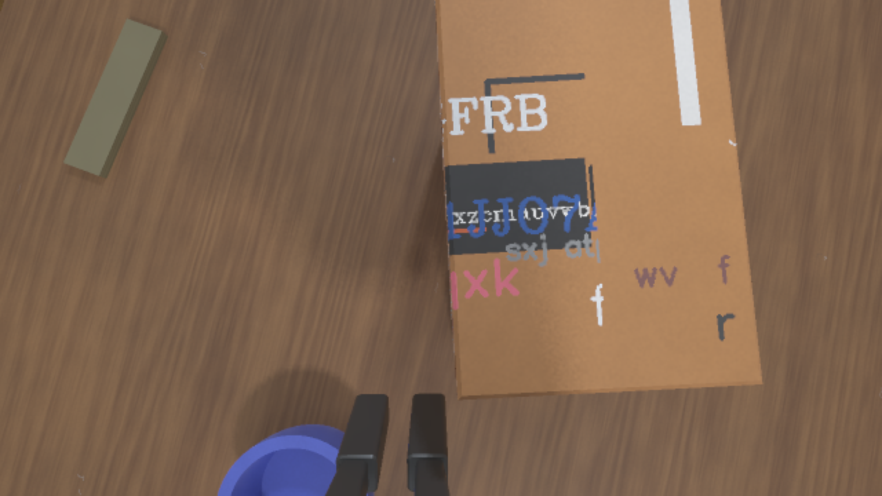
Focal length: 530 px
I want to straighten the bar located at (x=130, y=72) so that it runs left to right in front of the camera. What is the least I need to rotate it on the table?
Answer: 70°.
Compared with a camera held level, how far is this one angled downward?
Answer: 85°.
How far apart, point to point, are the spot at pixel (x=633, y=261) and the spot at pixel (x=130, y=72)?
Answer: 22.4 cm.
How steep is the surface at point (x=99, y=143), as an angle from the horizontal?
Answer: 0°.
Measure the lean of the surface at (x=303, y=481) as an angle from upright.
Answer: 90°.
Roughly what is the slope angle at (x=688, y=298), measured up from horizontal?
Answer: 0°.
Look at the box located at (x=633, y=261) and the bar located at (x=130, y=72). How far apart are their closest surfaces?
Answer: 12.7 cm.
